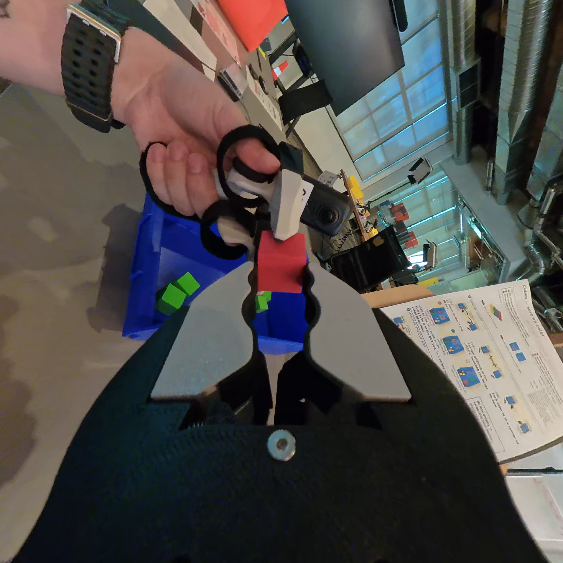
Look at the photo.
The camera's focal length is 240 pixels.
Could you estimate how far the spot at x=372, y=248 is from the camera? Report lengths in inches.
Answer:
85.8
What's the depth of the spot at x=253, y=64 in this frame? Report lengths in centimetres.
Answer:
134.6
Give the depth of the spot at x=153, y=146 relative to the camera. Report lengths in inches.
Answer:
6.8
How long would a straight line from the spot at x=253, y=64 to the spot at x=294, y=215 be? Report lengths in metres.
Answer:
1.714
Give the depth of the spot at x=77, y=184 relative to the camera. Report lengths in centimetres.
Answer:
26.9
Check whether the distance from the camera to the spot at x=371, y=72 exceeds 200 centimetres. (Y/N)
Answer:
Y.
